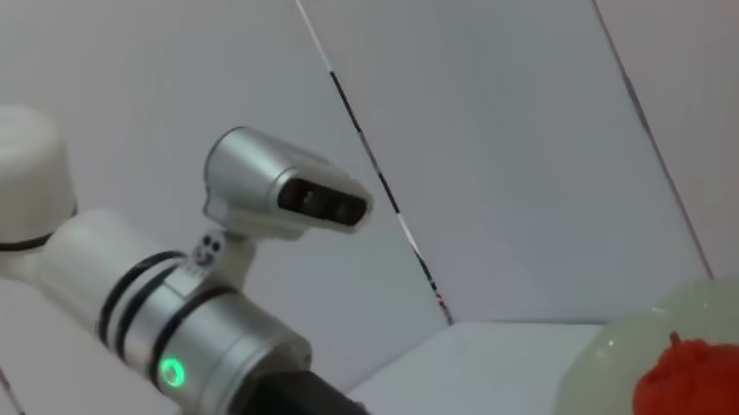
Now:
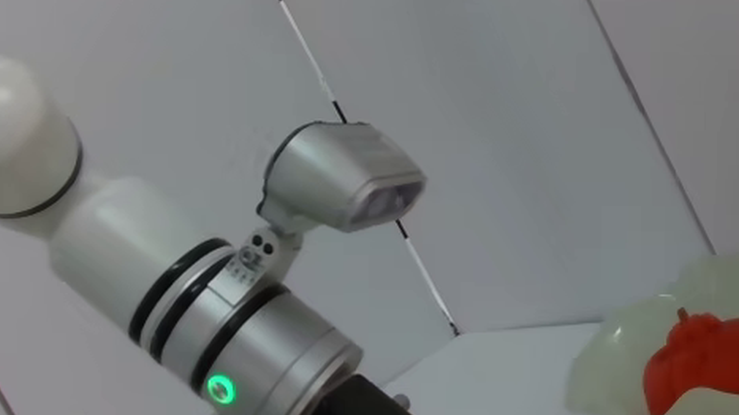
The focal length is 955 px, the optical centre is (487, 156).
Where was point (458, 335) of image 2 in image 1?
[451, 324]
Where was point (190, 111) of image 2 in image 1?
[194, 93]
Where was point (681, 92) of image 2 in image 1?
[685, 110]
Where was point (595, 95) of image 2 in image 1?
[599, 105]
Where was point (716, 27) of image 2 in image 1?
[723, 50]
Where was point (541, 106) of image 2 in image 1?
[545, 111]
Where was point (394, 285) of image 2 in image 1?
[391, 273]
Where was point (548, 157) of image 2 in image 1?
[549, 160]
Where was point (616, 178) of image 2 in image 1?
[616, 187]
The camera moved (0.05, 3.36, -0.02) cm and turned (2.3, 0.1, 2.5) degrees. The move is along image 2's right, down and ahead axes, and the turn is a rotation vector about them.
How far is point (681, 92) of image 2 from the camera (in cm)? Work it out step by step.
Same point in image 1: (685, 110)
Lens distortion: small
Corrected for the turn = (685, 110) rotated by (-2.3, -0.1, -2.5) degrees = (682, 140)
Shift in y = 140 − 92 = 48 px
Pixels from centre = 140 − 156 = -16 px
Depth = (focal length × move down − pixels from centre × move ahead) / shift = (955 × 3.36 − (-16) × (-0.02)) / 48 = (3208.8 − 0.32) / 48 = 3208.48 / 48 = 66.8 cm
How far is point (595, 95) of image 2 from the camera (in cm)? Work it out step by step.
Same point in image 1: (599, 105)
Lens distortion: small
Corrected for the turn = (599, 105) rotated by (-2.3, -0.1, -2.5) degrees = (596, 139)
Shift in y = 139 − 95 = 44 px
Pixels from centre = 139 − 156 = -17 px
Depth = (focal length × move down − pixels from centre × move ahead) / shift = (955 × 3.36 − (-17) × (-0.02)) / 44 = (3208.8 − 0.34) / 44 = 3208.46 / 44 = 72.9 cm
